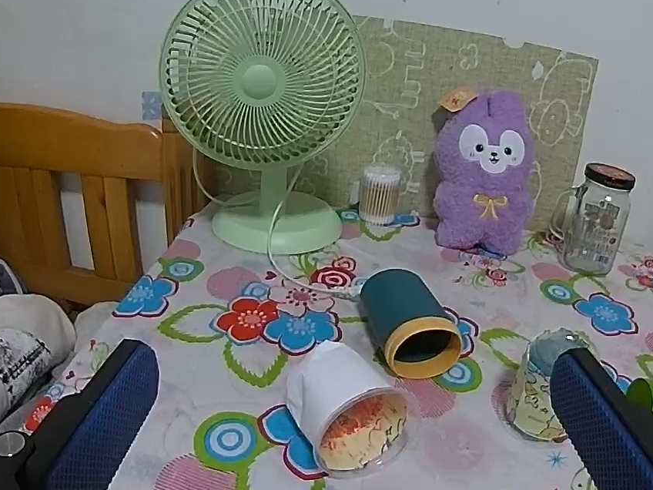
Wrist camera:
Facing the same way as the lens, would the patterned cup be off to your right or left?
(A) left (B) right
B
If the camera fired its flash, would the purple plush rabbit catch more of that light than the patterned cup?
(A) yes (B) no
B
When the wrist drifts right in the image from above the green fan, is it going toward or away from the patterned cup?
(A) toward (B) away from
A
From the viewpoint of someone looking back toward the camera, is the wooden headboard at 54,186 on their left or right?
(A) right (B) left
A
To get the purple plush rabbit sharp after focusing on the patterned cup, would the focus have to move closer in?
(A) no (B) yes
A
